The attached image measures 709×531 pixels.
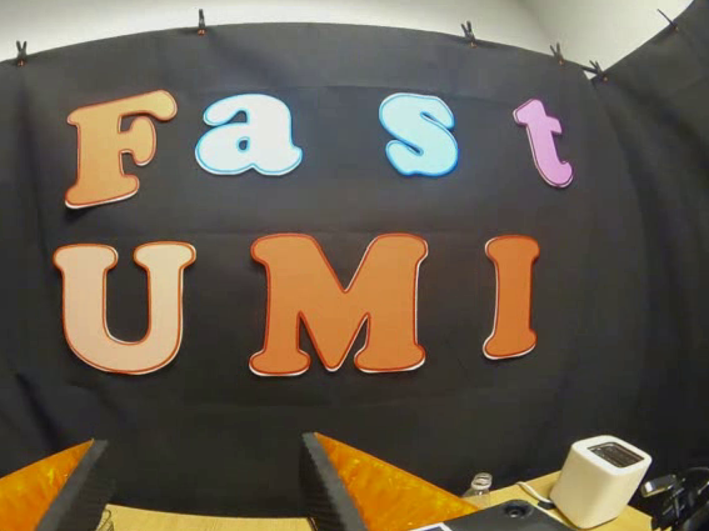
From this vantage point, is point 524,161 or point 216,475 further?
point 524,161

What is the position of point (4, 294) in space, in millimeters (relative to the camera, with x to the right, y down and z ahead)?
(-696, 76, 578)

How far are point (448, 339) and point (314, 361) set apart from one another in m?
0.272

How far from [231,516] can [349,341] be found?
47.9 cm

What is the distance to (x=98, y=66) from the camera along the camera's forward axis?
701 millimetres

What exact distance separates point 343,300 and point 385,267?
0.106 metres

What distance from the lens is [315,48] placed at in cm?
83.5

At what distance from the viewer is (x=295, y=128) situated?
2.524 feet

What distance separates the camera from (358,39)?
87.3cm

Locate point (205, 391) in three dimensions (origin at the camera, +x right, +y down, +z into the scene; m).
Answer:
(-0.256, 0.267, 0.661)

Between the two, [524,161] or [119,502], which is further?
[524,161]

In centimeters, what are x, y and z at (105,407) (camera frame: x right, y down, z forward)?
(-45.1, 32.6, 61.3)

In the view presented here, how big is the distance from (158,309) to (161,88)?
1.815 feet

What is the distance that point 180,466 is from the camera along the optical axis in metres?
0.635

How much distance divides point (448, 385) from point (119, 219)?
2.474ft

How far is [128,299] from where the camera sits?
0.645 metres

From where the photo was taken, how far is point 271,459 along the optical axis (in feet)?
2.222

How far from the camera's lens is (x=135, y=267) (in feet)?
2.148

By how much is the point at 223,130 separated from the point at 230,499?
2.798ft

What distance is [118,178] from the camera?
667mm
